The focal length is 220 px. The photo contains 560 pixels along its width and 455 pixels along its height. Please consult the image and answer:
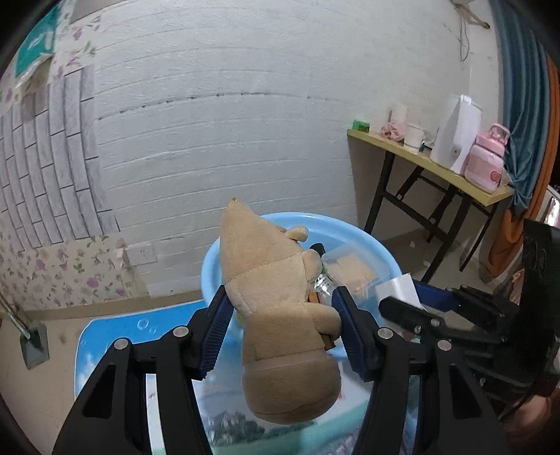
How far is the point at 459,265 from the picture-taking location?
3.927 feet

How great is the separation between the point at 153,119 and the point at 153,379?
2.034 ft

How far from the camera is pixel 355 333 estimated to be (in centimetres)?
8.1

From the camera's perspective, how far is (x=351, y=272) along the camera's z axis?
0.274 meters

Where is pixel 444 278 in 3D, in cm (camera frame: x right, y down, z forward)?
(108.8, 29.5, 110.2)

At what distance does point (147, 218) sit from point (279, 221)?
534mm

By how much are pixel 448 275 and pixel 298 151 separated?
1299 millimetres

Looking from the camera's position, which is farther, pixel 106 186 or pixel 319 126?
pixel 319 126

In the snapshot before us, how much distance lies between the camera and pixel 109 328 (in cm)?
23.3

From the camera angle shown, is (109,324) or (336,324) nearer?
(336,324)

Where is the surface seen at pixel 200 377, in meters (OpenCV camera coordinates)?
(-0.031, 0.055, 0.065)

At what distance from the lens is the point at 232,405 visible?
18.3 cm

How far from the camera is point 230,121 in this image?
1.889 feet

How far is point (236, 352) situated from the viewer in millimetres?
245

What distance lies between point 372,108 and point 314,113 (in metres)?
0.280

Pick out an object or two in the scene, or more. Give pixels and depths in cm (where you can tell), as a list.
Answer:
- tan plush toy [276,315]
- blue basin [370,241]: 30.7 cm
- pink bottle [486,164]
- yellow side table [437,168]: 43.9 cm

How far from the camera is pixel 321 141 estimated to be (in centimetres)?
72.8

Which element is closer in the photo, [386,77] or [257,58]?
[257,58]
